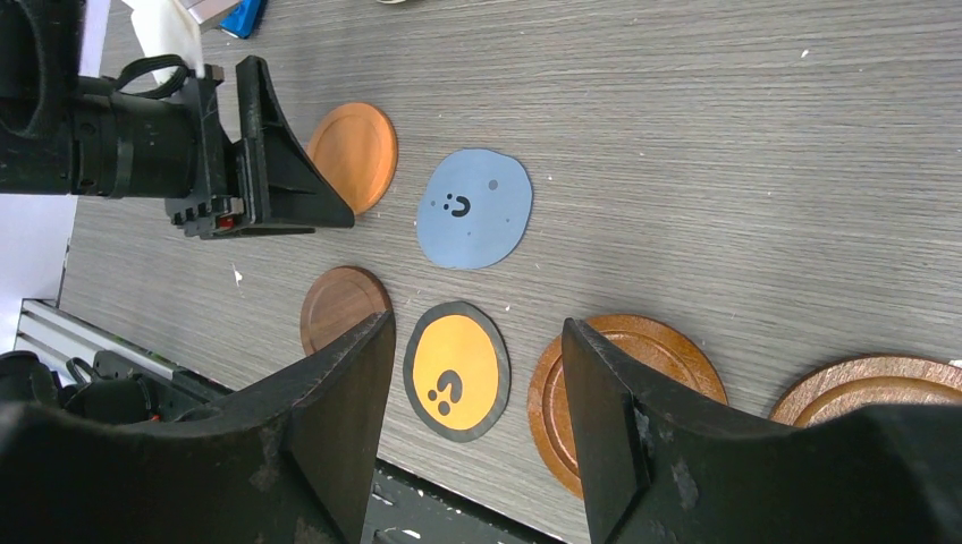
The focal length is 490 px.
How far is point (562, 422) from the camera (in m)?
0.28
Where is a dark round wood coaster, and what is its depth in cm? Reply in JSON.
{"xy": [345, 297], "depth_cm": 37.2}
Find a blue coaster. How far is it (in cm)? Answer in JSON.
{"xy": [475, 201], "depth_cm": 33.0}
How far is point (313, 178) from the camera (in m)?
0.33
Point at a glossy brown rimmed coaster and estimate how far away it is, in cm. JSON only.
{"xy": [352, 147], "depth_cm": 38.0}
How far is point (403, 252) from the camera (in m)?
0.36
